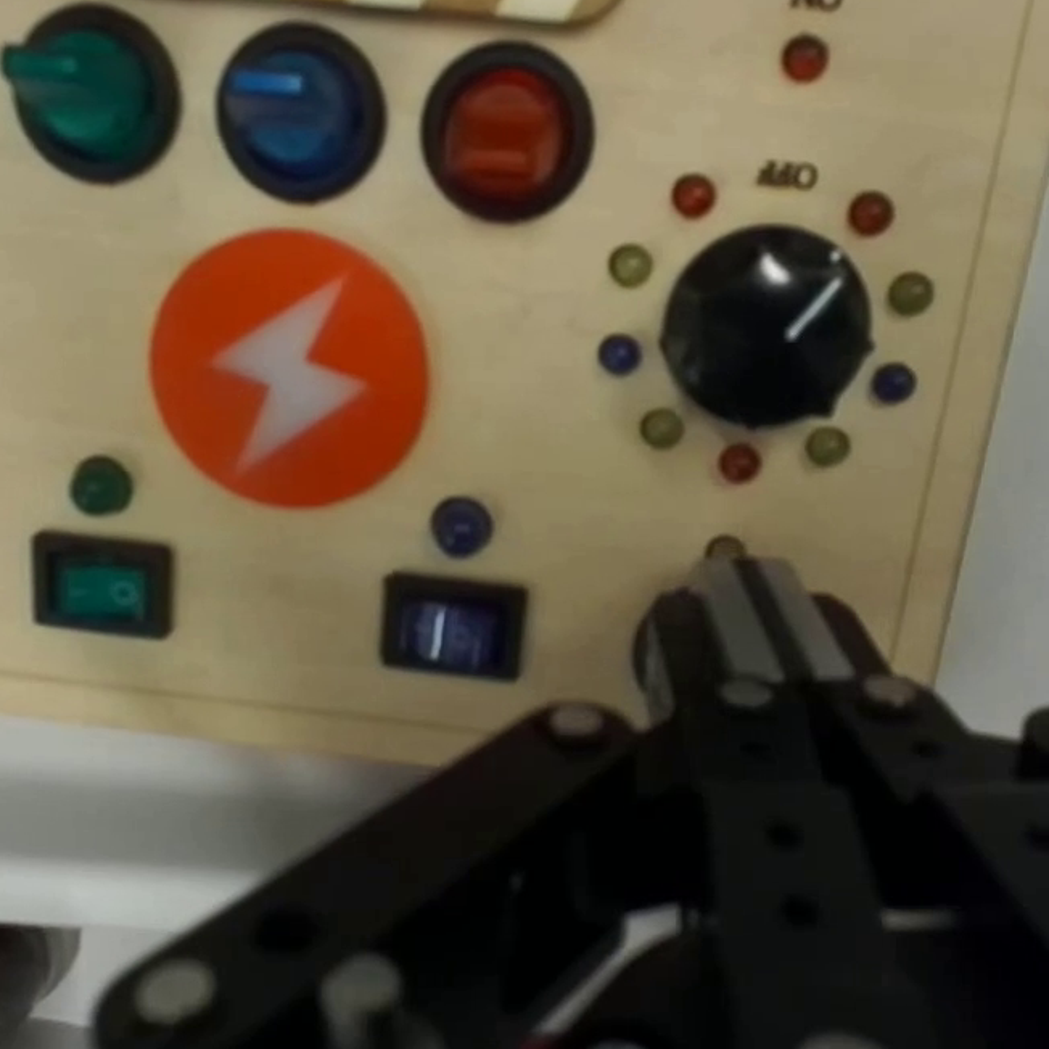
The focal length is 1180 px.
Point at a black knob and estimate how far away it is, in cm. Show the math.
Pixel: (768, 325)
Opposite edges: (714, 417), (820, 236)
Apparent size = sqrt((820 - 714)^2 + (417 - 236)^2) = 210 px
True size ≈ 2.7 cm
Depth = focal length * true size / apparent size = 1180 * 2.7 / 210 = 15.2 cm
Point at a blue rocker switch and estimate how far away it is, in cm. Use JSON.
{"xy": [456, 626], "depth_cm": 17.5}
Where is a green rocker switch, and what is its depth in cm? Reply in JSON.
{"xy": [103, 584], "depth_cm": 17.7}
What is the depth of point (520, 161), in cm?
15.2
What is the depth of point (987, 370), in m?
0.16
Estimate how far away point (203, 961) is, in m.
0.09
